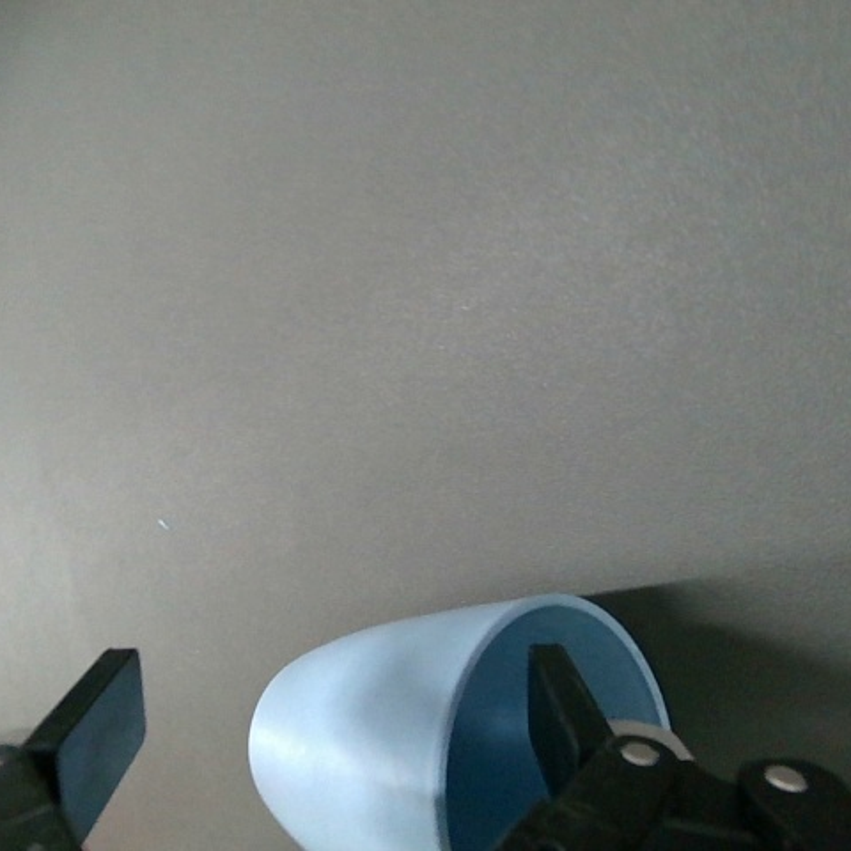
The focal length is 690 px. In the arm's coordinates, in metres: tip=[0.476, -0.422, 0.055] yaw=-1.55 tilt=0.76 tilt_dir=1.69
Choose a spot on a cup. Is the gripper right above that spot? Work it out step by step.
Cup: at (376, 726)
Going straight down, the gripper lands at: (342, 690)
Error right in the picture ≈ 0.016 m
Error up in the picture ≈ 0.001 m
Picture right, in the arm's axes = (cos(yaw), sin(yaw)) = (cos(-1.55), sin(-1.55)) = (0.021, -1.000)
Picture up, in the arm's axes = (-sin(yaw), cos(yaw)) = (1.000, 0.021)
Move = error right × picture right + error up × picture up = 0.016 × (0.021, -1.000) + 0.001 × (1.000, 0.021) = (0.001, -0.016) m
Target = tip + move = (0.476, -0.422) + (0.001, -0.016) = (0.477, -0.438) m
Distance to move = √(0.001² + (-0.016)²) = 0.016 m
Lined up (within 0.02 m)? 0.016 < 0.02, so yes
